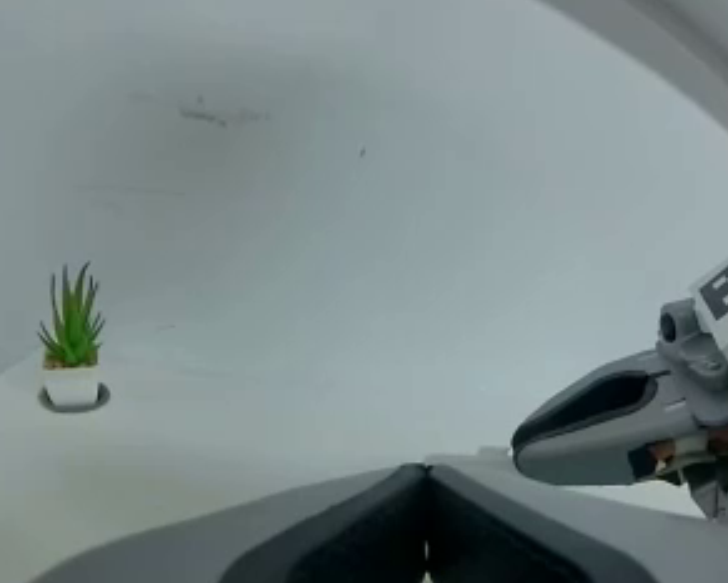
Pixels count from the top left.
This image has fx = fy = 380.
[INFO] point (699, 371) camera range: 14.1 cm
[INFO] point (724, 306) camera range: 13.5 cm
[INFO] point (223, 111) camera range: 38.5 cm
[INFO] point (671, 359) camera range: 17.5 cm
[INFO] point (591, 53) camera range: 44.2 cm
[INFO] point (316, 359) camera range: 46.2 cm
